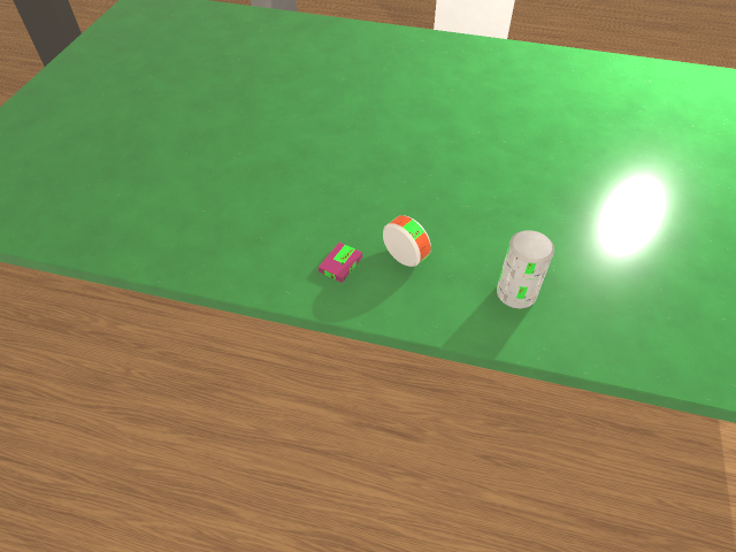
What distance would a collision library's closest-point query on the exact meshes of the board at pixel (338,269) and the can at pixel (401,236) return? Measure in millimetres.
41mm.
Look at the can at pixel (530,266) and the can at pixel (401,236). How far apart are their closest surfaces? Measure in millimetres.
120mm.
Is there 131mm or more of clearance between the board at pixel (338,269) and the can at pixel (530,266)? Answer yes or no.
Yes.
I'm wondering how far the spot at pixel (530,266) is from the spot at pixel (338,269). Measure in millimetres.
314mm.
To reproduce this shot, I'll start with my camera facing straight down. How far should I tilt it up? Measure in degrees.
39°.
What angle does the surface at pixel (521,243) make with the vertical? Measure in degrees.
90°.
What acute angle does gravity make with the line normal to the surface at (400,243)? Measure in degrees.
90°.
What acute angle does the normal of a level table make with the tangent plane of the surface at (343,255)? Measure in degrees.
90°.
